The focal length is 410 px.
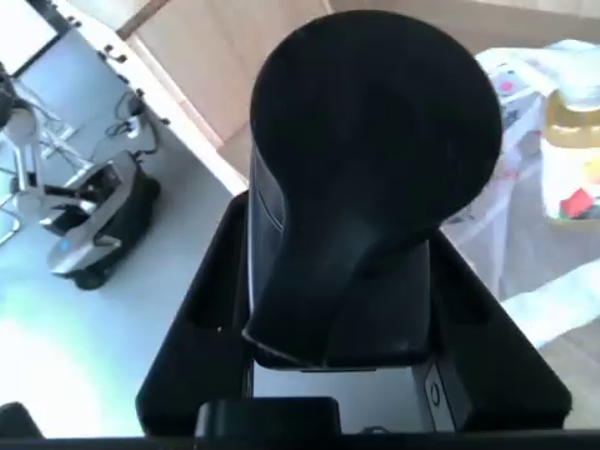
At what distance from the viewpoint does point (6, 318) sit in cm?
210.2

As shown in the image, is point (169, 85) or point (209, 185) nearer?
point (169, 85)

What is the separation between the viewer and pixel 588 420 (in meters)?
0.333

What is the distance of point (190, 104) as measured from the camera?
70.5 cm

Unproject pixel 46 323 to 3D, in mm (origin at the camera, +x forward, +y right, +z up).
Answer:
(1900, -1228, -476)

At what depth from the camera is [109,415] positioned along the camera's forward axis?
4.713ft

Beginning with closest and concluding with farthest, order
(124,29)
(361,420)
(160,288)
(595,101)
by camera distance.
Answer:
(595,101) → (124,29) → (361,420) → (160,288)

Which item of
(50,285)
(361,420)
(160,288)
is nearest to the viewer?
(361,420)

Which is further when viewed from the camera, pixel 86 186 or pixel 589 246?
pixel 86 186

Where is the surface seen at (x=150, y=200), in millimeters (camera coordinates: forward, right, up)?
(1929, -725, 119)

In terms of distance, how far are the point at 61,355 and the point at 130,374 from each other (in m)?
0.476

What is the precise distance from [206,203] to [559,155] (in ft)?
5.273

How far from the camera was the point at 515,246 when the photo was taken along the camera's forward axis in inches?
16.99

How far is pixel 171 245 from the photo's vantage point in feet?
5.797

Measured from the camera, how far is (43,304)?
2006 mm

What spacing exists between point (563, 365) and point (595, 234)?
0.414 feet

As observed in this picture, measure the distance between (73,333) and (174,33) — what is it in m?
1.607

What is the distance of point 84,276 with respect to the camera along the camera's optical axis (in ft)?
5.960

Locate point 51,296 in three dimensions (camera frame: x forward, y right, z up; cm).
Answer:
(199.7, -126.4, -36.6)

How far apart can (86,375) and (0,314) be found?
0.971 m

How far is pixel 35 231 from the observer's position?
8.089 ft

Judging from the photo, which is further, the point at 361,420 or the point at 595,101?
the point at 361,420

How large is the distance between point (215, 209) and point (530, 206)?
1.448 meters
